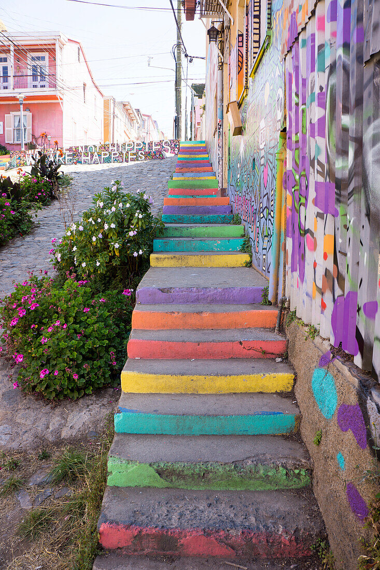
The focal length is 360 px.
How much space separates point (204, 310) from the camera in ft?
11.0

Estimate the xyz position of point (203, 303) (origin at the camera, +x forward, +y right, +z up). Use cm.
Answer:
(356, 14, -19)

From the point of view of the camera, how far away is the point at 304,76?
2.40m

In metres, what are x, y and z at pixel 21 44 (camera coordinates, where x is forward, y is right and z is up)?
(21.81, -10.24, 14.60)

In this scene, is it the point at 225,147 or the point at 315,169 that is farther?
the point at 225,147

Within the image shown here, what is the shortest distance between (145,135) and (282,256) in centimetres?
6169

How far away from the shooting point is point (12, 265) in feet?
19.0

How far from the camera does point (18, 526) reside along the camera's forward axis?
7.17ft

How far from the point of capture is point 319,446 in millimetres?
2088

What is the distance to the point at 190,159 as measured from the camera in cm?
1237

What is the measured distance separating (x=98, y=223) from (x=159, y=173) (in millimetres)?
7396

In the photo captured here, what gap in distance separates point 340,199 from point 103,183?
32.0 feet

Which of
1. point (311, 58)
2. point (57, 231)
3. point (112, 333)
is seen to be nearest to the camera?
point (311, 58)

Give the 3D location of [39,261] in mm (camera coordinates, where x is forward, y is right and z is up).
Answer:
(5867, -2466, 377)

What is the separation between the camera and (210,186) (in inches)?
316

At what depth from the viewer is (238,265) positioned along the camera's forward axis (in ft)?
15.4

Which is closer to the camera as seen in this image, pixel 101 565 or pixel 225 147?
pixel 101 565

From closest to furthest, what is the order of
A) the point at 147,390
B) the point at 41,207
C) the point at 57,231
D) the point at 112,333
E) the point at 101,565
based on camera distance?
the point at 101,565 < the point at 147,390 < the point at 112,333 < the point at 57,231 < the point at 41,207

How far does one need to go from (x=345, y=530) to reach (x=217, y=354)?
1.49 metres

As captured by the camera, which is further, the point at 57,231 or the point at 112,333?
the point at 57,231

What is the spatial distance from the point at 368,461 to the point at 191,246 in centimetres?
380

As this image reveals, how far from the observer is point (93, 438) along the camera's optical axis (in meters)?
2.93

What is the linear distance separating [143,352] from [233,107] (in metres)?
4.28
